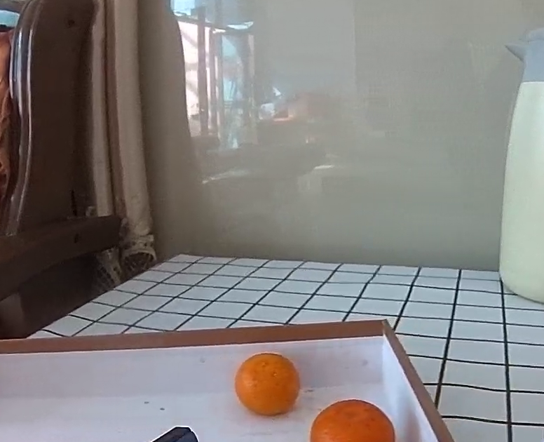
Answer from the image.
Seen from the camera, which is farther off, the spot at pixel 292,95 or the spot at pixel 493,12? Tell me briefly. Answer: The farther one is the spot at pixel 292,95.
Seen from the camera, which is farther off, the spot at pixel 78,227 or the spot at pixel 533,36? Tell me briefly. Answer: The farther one is the spot at pixel 78,227.
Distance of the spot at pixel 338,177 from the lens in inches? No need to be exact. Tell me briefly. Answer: 26 inches, roughly.
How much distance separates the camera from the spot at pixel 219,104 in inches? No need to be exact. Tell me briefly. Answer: I'd say 28 inches.
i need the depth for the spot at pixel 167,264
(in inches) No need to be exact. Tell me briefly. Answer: About 26 inches.
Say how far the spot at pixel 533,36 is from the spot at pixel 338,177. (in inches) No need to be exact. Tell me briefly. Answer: Straight line: 12 inches.
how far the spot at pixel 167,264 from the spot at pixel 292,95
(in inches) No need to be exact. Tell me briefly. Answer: My estimate is 10 inches.
